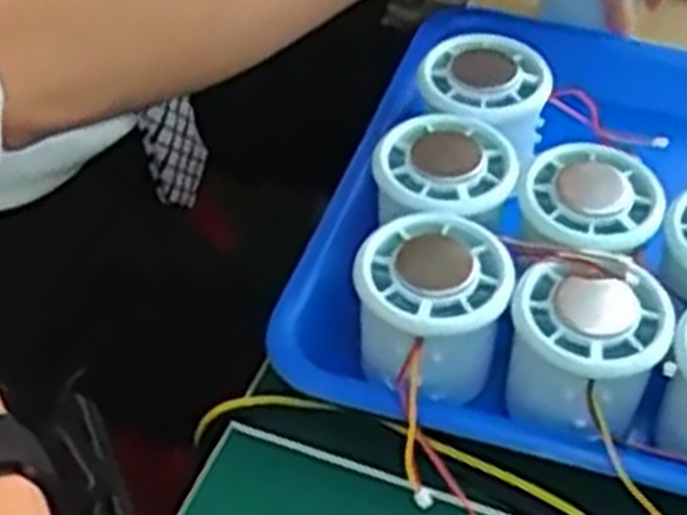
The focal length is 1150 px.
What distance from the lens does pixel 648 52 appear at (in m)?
0.53

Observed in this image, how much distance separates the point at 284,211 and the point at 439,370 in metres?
0.55

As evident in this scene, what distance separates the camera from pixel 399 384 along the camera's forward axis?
15.92 inches

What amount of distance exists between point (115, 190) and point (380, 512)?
39.1 cm

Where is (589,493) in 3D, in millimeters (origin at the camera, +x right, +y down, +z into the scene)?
(85, 81, 392)

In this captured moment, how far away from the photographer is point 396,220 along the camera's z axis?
0.42 m

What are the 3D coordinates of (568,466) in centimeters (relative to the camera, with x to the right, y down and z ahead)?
(7.7, 7.2, 39.3)

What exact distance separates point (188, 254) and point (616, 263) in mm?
391

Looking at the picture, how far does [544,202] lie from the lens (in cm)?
42.6

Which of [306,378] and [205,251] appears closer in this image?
[306,378]

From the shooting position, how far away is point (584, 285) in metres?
0.40

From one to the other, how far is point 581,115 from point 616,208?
6.7 centimetres

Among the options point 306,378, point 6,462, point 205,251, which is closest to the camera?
point 6,462

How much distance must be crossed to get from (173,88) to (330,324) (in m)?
0.13

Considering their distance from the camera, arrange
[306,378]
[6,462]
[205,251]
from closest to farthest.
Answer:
[6,462] → [306,378] → [205,251]

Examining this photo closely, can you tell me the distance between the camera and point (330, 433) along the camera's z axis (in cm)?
42.3

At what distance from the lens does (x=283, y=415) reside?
42.7cm

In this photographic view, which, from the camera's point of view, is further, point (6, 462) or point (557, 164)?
point (557, 164)

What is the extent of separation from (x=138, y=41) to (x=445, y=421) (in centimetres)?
21.7

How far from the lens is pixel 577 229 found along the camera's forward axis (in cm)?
41.8

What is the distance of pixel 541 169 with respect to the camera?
1.459ft

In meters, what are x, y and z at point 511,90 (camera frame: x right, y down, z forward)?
(0.069, -0.068, 0.466)

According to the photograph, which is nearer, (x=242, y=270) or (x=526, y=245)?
(x=526, y=245)
